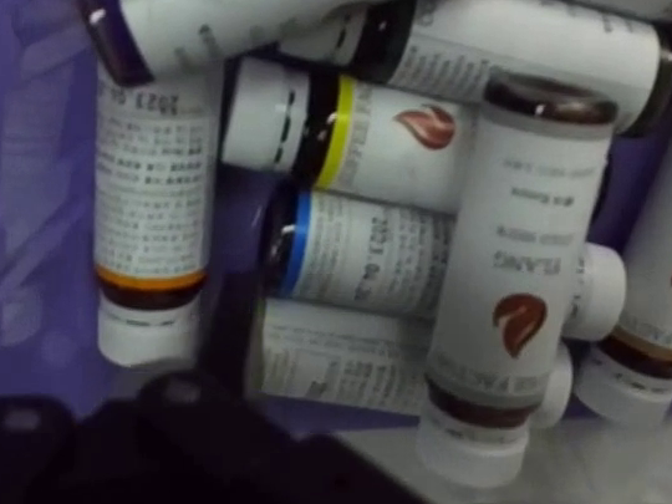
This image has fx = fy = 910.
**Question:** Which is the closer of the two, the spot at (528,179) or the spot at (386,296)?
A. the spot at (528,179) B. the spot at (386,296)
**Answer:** A

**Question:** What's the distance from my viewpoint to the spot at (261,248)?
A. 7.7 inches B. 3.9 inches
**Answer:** A

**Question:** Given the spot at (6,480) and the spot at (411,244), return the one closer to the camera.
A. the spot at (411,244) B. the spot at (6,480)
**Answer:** B

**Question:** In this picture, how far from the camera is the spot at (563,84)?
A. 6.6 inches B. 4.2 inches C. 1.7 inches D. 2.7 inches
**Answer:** A

